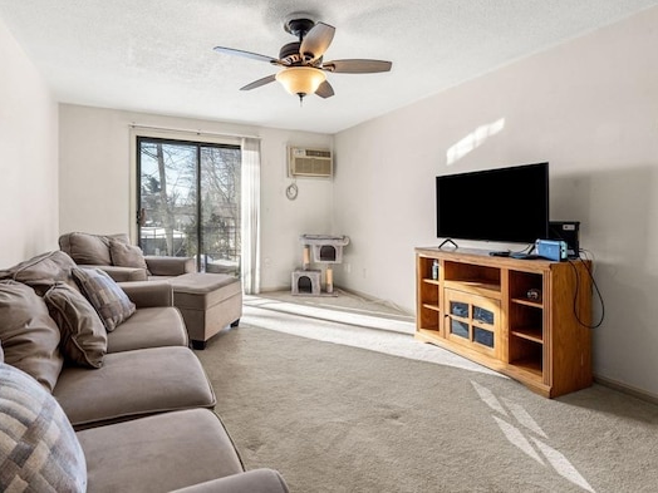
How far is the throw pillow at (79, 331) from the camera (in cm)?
172.8
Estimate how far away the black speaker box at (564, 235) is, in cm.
259.0
